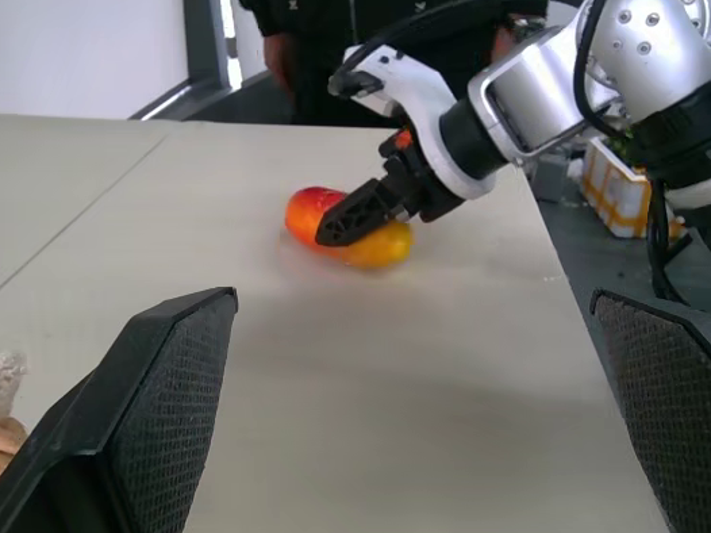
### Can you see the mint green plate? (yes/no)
No

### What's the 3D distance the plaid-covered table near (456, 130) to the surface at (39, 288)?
I can't spot any plaid-covered table.

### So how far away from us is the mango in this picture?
36.0 cm

